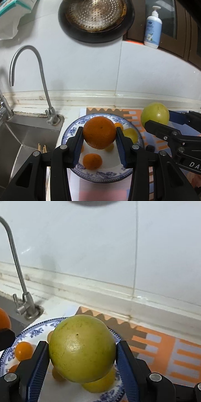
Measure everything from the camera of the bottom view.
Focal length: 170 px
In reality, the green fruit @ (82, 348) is 4.5 centimeters wide.
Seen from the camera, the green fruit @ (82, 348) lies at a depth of 9.8 centimeters.
